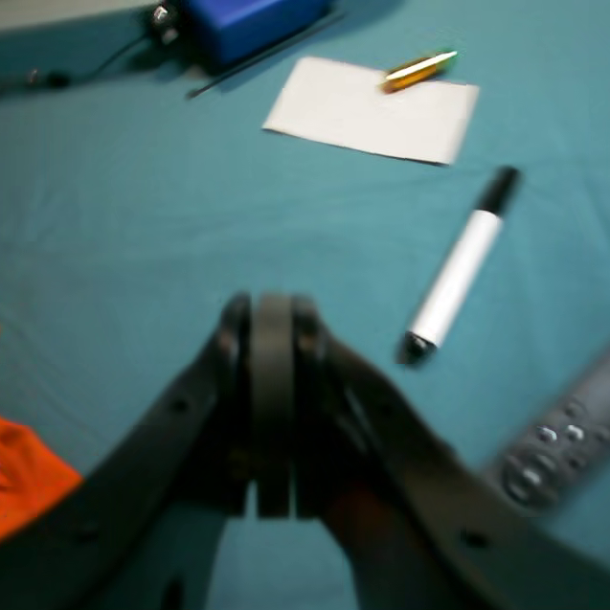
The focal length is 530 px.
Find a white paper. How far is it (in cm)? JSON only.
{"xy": [335, 109], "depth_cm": 39.1}
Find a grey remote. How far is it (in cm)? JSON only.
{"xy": [561, 449], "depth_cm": 27.0}
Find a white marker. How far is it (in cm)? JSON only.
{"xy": [438, 313], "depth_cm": 30.3}
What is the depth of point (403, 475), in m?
0.07
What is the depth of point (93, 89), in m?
0.42
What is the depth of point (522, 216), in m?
0.34
